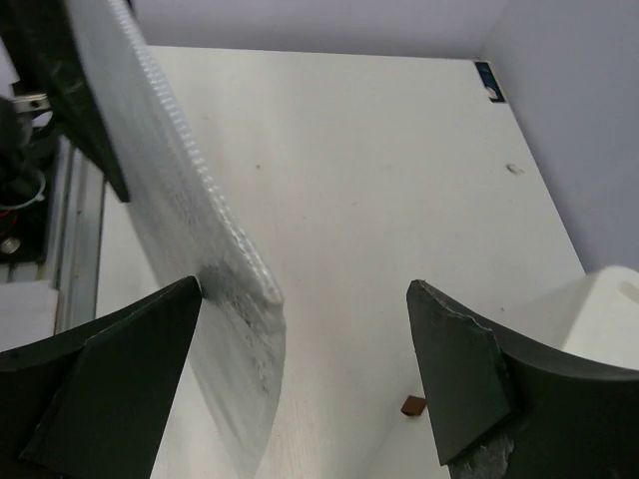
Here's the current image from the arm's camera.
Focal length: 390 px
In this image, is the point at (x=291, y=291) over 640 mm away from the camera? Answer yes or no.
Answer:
no
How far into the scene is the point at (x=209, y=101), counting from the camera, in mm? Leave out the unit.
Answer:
619
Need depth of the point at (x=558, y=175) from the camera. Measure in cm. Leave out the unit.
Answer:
66.2
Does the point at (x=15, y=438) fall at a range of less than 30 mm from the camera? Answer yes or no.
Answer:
no
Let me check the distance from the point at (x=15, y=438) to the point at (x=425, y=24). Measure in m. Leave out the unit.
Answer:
0.843
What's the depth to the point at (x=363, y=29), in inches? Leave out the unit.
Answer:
28.4
